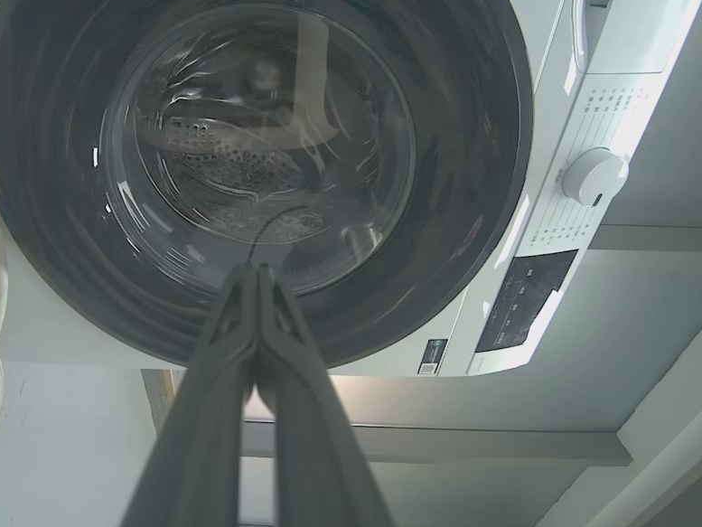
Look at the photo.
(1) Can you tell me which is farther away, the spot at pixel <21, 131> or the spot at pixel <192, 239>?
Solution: The spot at pixel <192, 239>.
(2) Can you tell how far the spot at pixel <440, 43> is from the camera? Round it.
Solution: I'd say 0.35 metres.
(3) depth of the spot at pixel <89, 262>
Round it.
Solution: 0.42 metres or so.
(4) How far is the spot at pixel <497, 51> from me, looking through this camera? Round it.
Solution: 0.35 metres or so.
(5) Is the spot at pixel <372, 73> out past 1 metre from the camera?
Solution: No
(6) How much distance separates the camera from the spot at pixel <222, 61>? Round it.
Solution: About 0.38 metres from the camera.
